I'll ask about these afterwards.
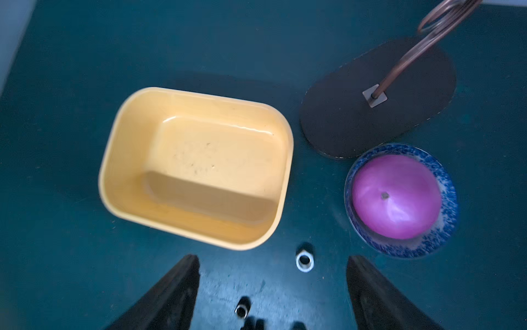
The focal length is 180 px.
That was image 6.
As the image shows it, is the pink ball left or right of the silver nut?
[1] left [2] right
[2]
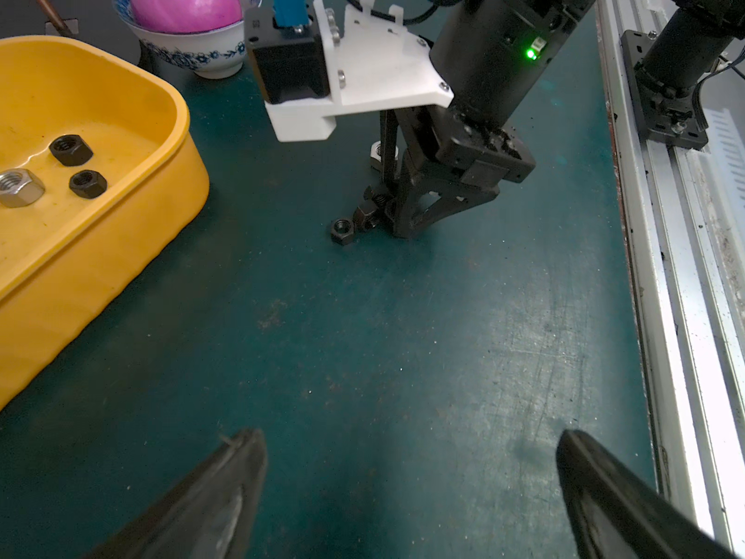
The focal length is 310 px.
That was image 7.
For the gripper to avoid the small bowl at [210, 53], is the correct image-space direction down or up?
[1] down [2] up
[1]
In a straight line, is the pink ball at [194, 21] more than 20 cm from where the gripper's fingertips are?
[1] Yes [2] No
[1]
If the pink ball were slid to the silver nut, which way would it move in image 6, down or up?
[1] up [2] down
[2]
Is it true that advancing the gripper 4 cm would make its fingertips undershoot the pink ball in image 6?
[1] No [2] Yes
[2]
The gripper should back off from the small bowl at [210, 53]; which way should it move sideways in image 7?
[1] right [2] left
[1]
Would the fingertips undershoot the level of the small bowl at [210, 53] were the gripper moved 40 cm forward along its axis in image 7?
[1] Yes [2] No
[2]
